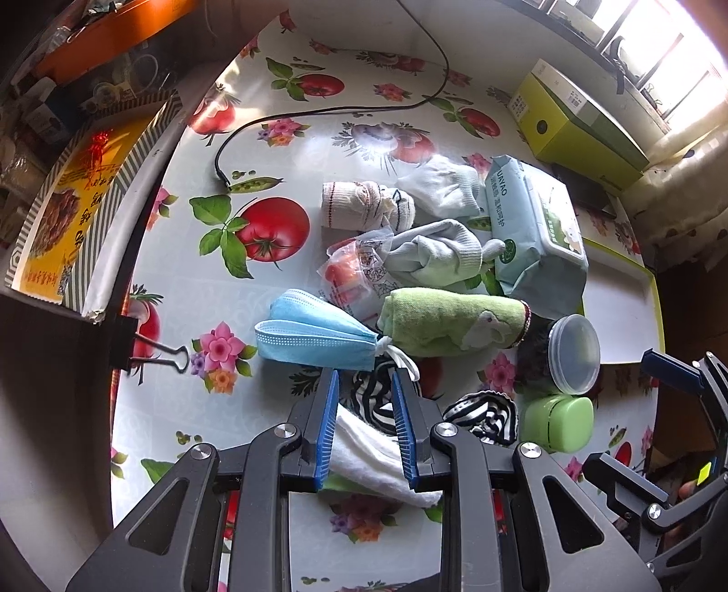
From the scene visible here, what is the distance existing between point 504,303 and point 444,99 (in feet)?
1.156

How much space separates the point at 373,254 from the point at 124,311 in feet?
0.781

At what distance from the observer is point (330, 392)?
103 mm

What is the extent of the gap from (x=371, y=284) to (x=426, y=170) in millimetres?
120

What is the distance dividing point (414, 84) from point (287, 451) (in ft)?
1.595

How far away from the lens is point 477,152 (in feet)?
1.010

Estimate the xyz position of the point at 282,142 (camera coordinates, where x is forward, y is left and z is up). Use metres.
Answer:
(0.264, 0.088, 0.181)

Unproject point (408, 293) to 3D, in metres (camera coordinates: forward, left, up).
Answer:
(0.182, -0.030, 0.008)

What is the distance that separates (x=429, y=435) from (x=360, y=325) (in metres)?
0.124

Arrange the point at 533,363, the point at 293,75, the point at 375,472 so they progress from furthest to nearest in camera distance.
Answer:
the point at 293,75 > the point at 533,363 > the point at 375,472

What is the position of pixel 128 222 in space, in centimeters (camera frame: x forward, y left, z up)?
(22.4, 26.6, 9.5)

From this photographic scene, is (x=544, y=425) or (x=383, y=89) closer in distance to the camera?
(x=544, y=425)

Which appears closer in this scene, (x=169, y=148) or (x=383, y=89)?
(x=169, y=148)

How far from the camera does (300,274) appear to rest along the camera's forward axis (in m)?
0.230

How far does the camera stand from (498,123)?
345mm

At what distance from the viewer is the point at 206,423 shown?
0.611ft

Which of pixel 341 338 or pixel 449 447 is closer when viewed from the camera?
pixel 449 447

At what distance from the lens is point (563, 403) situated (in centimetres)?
18.1

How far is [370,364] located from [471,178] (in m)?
0.201

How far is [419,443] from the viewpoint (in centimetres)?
7.3

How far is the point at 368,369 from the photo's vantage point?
0.195 meters

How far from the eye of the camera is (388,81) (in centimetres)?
32.8

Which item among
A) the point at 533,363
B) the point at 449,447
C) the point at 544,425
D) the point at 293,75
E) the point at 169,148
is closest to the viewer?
the point at 449,447
